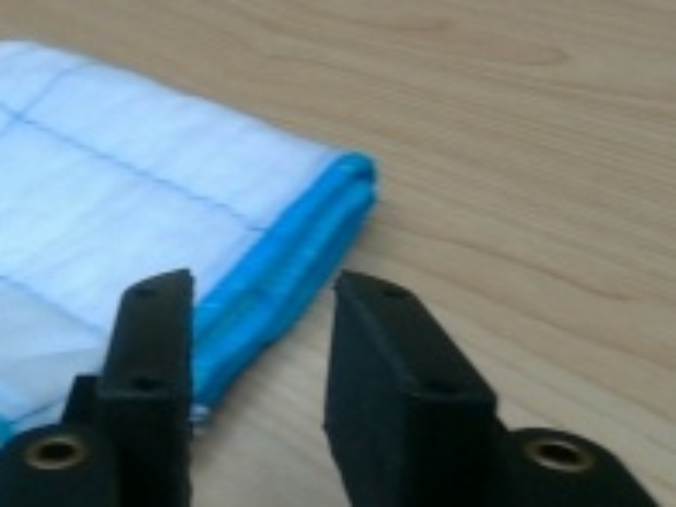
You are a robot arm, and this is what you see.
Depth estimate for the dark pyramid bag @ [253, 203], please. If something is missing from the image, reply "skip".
skip
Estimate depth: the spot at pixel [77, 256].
Approx. 0.18 m
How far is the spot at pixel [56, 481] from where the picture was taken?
Approx. 0.06 m
